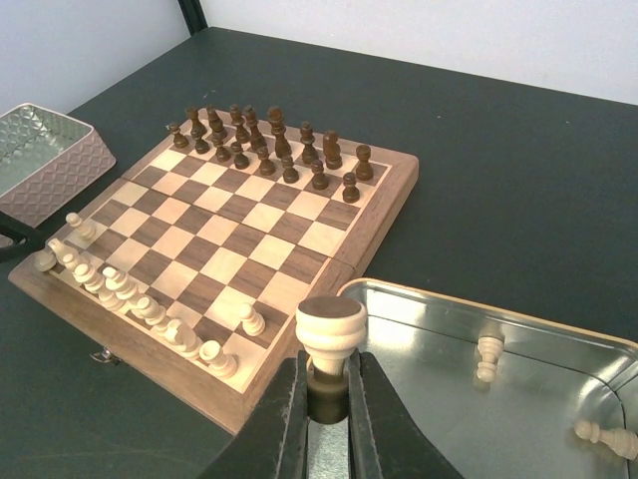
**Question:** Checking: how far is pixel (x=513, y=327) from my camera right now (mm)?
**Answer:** 239mm from the camera.

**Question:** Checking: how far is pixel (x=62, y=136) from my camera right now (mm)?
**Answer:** 542mm from the camera.

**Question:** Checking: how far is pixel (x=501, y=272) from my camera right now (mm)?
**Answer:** 311mm from the camera.

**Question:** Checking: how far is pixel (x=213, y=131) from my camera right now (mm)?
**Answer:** 441mm from the camera.

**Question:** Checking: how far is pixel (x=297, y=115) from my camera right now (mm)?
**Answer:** 498mm from the camera.

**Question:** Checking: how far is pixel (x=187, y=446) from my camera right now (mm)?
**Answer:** 261mm from the camera.

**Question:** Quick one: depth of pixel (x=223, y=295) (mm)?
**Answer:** 306mm or so.

